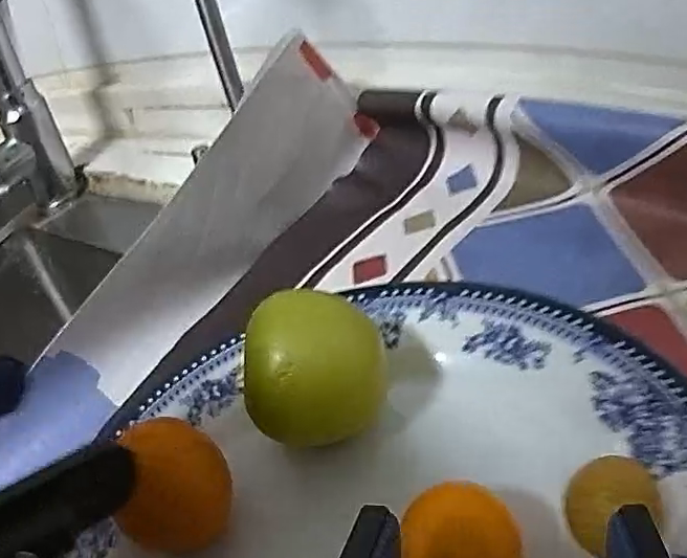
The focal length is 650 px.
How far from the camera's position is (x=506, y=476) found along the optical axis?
0.177 metres

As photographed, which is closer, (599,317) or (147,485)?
(147,485)

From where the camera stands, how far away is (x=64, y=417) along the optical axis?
273mm

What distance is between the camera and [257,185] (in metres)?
0.305

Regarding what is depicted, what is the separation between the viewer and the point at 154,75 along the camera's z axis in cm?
48.6

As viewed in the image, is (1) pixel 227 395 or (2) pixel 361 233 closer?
(1) pixel 227 395

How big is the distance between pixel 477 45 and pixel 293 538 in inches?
9.73

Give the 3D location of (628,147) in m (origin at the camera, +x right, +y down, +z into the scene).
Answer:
(0.119, -0.059, 0.254)

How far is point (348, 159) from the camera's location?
1.132ft

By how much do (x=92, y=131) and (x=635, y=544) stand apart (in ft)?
1.909

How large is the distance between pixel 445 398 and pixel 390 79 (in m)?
0.201

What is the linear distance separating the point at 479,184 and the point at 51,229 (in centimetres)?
34.2

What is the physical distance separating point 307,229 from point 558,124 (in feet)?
0.424

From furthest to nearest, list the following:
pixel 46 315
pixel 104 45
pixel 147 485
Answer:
pixel 104 45, pixel 46 315, pixel 147 485

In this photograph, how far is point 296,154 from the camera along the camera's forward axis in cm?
31.9

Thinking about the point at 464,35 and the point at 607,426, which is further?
the point at 464,35

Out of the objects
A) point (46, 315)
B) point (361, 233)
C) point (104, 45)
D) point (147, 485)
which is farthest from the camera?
point (104, 45)

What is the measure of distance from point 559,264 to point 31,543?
214 millimetres

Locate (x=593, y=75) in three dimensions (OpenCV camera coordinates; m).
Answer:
(0.112, -0.098, 0.276)

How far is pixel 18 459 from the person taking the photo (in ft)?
0.859

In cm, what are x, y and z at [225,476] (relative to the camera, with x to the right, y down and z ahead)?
(-3.7, 5.8, 18.6)

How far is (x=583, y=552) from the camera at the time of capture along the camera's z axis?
0.149 m

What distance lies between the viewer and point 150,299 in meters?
0.286
